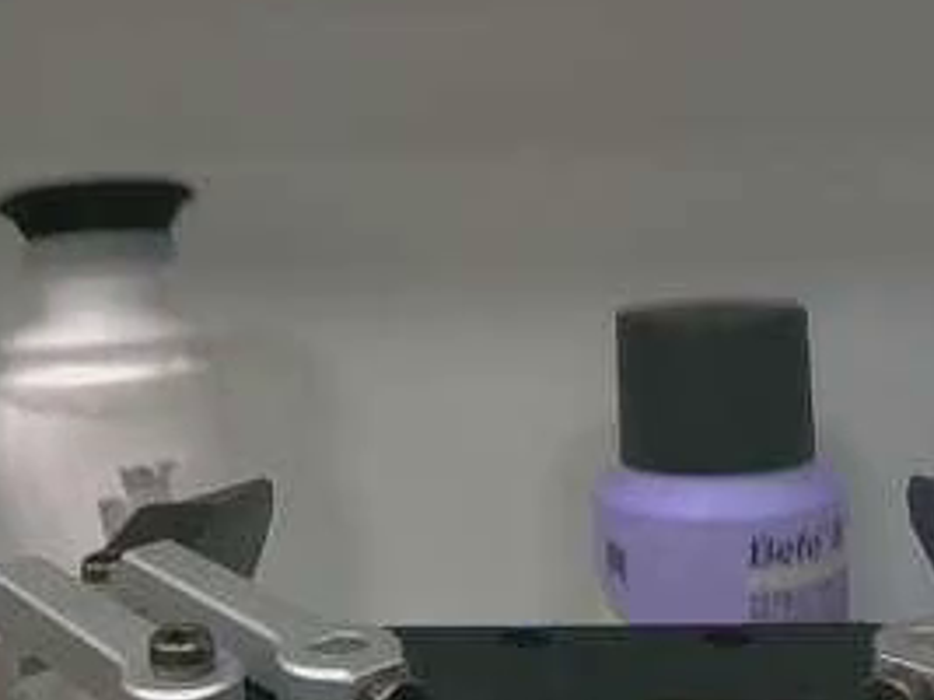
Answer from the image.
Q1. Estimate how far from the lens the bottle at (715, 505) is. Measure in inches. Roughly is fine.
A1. 9 in

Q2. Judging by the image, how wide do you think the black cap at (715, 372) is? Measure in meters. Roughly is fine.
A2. 0.03 m

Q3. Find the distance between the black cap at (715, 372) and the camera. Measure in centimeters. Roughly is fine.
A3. 23 cm

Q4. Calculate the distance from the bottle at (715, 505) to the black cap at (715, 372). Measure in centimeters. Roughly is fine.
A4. 2 cm

